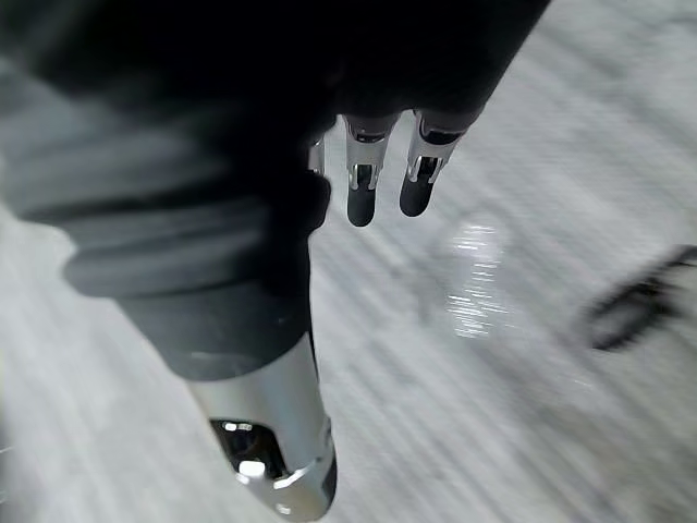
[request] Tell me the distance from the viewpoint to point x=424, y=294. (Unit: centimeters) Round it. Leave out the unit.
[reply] 65
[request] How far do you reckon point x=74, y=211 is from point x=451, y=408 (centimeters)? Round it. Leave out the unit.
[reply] 63
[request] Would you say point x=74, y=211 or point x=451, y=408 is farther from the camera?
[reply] point x=451, y=408
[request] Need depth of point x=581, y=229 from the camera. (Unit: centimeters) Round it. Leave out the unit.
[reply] 56
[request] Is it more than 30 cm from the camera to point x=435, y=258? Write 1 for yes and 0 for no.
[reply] 1
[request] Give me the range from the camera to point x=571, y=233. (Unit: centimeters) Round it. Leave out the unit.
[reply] 56
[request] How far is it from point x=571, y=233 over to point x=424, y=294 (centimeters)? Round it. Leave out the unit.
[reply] 27
